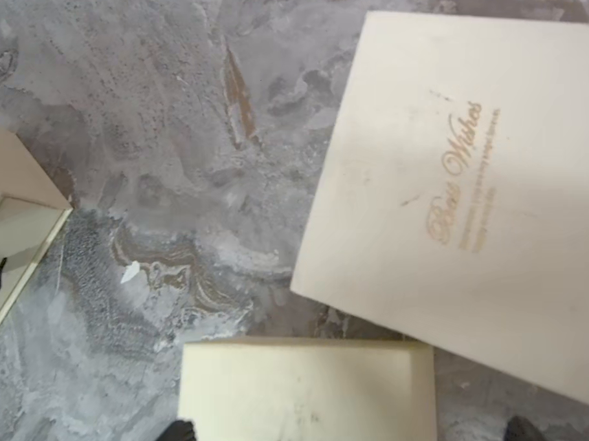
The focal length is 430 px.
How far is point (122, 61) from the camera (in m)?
0.250
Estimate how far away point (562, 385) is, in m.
0.108
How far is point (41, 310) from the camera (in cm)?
23.1
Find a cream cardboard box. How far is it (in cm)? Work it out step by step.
Position in the image: (487, 215)
Edge pixels: (452, 350), (535, 21)
Apparent span = sqrt((535 - 452)^2 + (350 - 21)^2) = 339 px
Real span ≈ 9.4 cm
Depth = focal length * real span / apparent span = 430 * 9.4 / 339 = 11.9 cm
